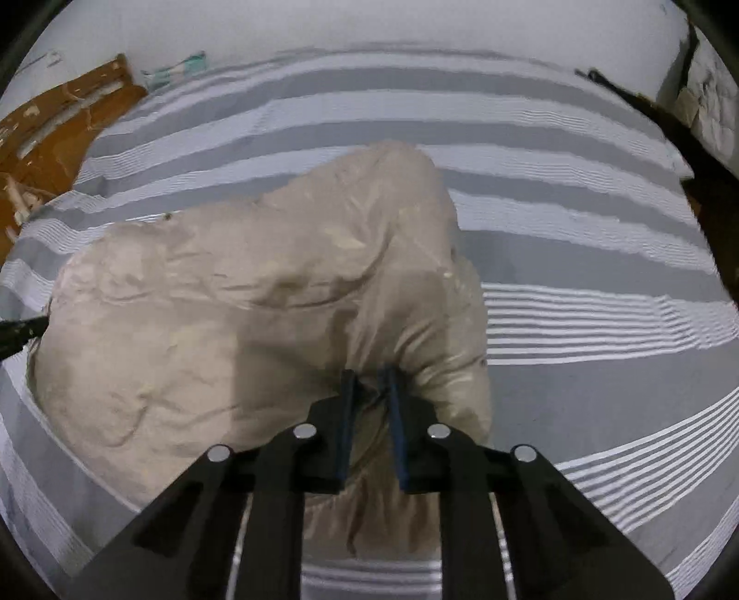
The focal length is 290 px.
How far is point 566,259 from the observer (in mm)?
309

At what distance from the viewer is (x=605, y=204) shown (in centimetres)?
35.2

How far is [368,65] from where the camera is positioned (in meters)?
0.538

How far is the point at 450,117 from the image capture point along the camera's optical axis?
0.463m

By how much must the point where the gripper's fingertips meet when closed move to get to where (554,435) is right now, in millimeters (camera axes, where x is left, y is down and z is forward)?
(-151, 70, 54)

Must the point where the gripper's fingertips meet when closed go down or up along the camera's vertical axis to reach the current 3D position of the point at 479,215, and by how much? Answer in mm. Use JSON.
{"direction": "up", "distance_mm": 160}

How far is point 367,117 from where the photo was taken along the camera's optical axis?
48.8 centimetres

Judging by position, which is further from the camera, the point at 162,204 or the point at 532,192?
the point at 162,204

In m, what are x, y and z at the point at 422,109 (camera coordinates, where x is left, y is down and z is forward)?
(-0.109, -0.406, 0.481)

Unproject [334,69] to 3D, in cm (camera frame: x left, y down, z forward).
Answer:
(9.1, -60.3, 54.2)

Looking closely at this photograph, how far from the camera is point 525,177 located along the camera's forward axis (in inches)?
15.00

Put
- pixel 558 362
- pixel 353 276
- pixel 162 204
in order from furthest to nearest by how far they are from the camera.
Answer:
pixel 162 204
pixel 558 362
pixel 353 276

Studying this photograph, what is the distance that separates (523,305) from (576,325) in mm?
68

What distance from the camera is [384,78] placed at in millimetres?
526

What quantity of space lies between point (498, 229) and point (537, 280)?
0.308 feet

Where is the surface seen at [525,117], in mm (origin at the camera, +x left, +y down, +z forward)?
(-337, -410, 451)

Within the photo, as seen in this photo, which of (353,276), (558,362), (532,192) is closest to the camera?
(353,276)

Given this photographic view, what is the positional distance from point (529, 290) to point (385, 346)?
222mm

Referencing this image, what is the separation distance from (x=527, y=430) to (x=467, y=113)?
570mm

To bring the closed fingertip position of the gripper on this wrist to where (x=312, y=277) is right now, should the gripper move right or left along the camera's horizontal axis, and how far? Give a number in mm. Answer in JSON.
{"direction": "left", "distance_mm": 32}

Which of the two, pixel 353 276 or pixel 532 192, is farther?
pixel 532 192

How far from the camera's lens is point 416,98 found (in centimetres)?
49.7

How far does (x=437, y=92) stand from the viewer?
0.500m

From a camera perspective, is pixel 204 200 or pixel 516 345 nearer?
pixel 516 345

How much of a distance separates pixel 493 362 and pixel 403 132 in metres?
0.437

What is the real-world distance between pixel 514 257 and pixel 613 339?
0.158m

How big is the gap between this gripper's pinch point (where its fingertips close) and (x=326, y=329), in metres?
0.039
